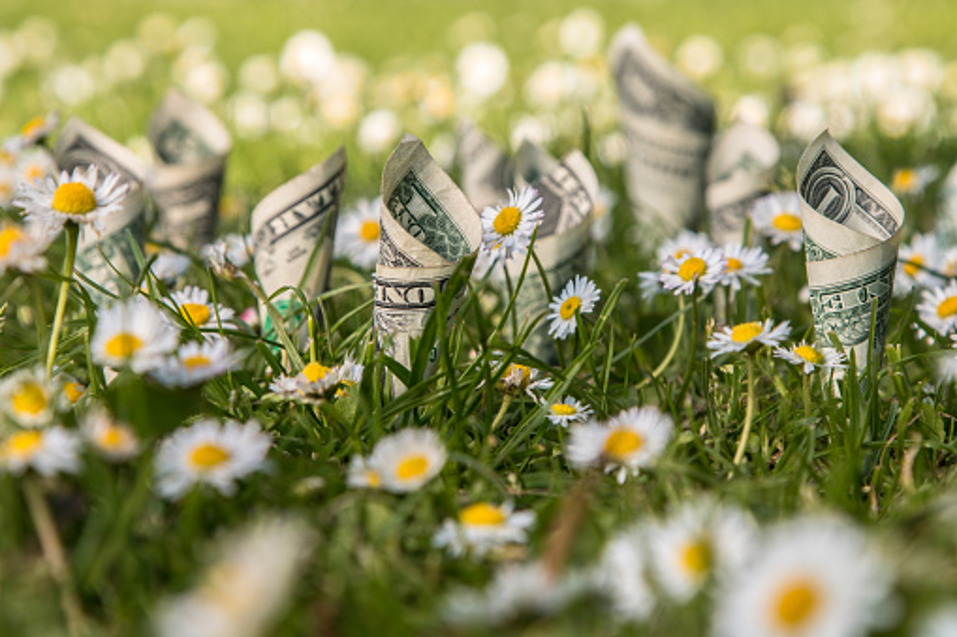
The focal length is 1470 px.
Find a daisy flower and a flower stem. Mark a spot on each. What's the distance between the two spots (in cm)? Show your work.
Daisy flower: pixel (209, 457), depth ~ 27.6 cm
Flower stem: pixel (62, 294), depth ~ 32.3 cm
Difference in the image plane ~ 5.2 cm
Depth difference = 32.3 - 27.6 = 4.7 cm
Straight-line distance = sqrt(difference in the image plane**2 + depth difference**2) = sqrt(5.2**2 + 4.7**2) = 7.0 cm
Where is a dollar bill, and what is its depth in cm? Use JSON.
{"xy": [418, 247], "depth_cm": 32.6}
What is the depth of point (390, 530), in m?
0.282
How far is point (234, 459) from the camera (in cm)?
27.6
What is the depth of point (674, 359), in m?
0.386
